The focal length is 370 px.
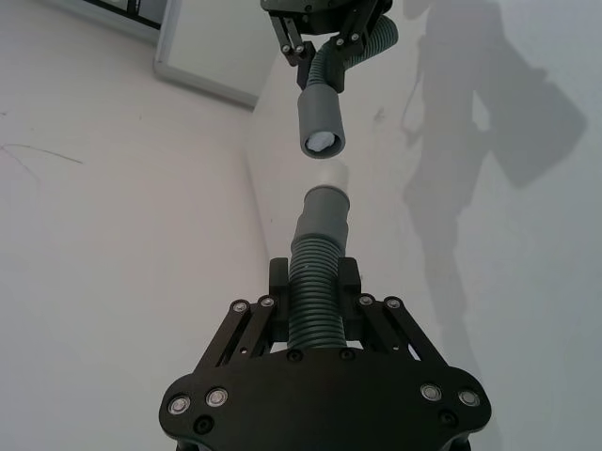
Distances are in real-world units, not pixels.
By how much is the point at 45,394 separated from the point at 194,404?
0.435m

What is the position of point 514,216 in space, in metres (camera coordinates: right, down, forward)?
(0.142, -0.007, 0.244)

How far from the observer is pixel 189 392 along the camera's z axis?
0.290 ft

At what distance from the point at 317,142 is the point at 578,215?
0.156 metres

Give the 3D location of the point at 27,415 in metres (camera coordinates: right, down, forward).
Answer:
(-0.287, 0.199, 0.386)

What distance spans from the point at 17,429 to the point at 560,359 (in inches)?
18.94

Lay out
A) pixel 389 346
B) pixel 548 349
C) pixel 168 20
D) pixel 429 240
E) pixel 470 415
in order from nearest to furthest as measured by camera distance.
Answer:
1. pixel 470 415
2. pixel 389 346
3. pixel 548 349
4. pixel 429 240
5. pixel 168 20

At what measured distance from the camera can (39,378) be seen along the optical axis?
0.416 meters

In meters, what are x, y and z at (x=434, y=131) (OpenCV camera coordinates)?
(0.123, -0.088, 0.339)

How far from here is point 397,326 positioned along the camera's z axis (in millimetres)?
125

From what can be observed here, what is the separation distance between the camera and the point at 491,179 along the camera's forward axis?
270mm

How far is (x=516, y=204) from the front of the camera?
246mm

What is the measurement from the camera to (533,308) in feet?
0.690

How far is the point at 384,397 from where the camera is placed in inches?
3.31

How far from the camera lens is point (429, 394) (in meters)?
0.087

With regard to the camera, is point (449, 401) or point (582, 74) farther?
point (582, 74)

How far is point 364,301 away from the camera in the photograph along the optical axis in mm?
135

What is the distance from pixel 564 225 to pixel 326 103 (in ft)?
0.514

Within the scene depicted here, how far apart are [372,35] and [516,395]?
24.0 cm

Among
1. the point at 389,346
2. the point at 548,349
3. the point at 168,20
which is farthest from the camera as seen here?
the point at 168,20

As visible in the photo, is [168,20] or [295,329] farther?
[168,20]

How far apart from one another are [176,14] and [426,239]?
1.059m

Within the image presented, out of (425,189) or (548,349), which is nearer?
(548,349)
